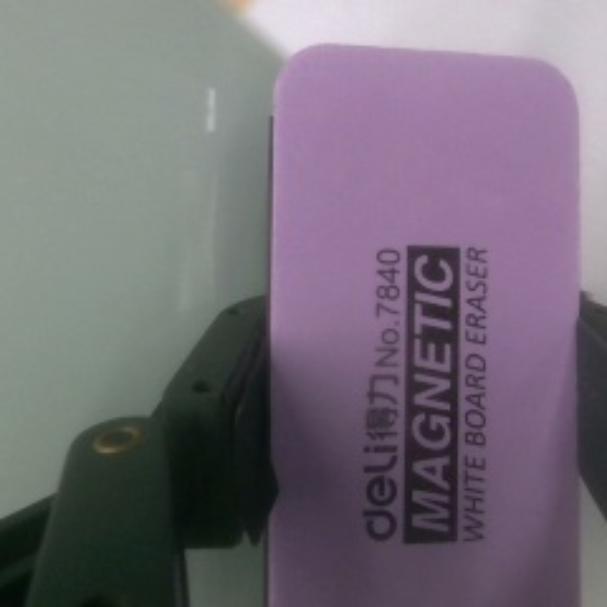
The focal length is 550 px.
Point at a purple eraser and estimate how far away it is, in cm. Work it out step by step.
Position in the image: (423, 309)
Edge pixels: (271, 326), (572, 326)
Apparent size = 572 - 271 = 301 px
Actual size ≈ 4.4 cm
Distance from the camera = focal length × actual size / apparent size = 550 × 4.4 / 301 = 8.0 cm
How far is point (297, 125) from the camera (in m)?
0.079
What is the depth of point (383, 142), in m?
0.079
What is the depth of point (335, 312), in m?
0.077
